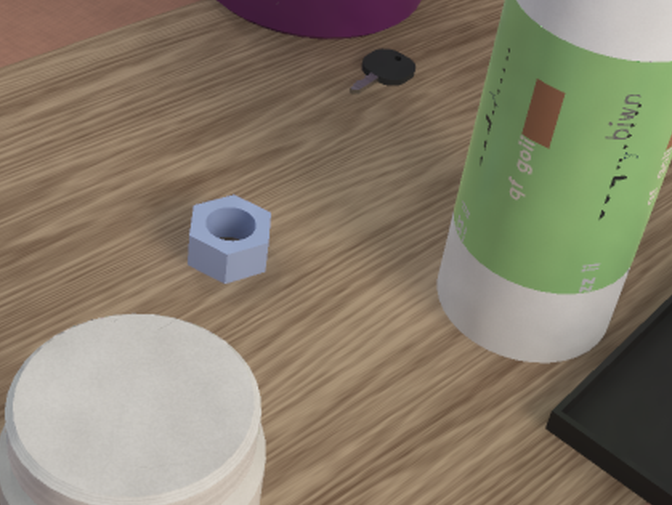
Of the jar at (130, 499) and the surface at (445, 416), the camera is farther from the surface at (445, 416).
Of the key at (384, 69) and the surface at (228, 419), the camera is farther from the key at (384, 69).
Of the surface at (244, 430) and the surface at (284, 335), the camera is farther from the surface at (284, 335).
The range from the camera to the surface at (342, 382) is 50 centimetres.
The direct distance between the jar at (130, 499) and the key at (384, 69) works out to 38 centimetres.
